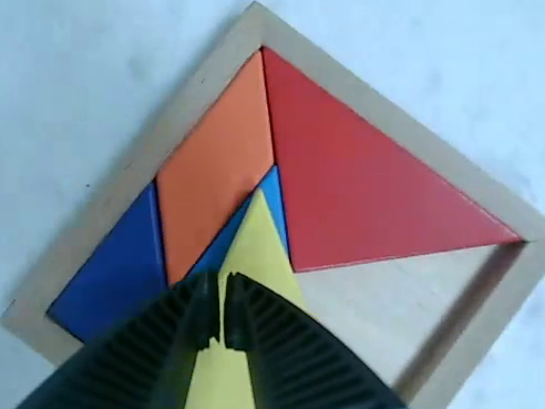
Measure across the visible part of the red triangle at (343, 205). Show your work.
Physical span ≈ 4.8 cm
Endpoints: (296, 270), (393, 140)
Span in the image = √((393 − 296)² + (270 − 140)²) = 162 px
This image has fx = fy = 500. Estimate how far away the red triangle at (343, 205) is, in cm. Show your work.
Depth = focal length × physical span / span in the image = 500 × 4.8 / 162 = 14.8 cm
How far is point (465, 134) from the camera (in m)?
0.16
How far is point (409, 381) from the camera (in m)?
0.15
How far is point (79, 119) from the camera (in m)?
0.15
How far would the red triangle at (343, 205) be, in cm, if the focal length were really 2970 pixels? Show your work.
Depth = focal length × physical span / span in the image = 2970 × 4.8 / 162 = 88.0 cm
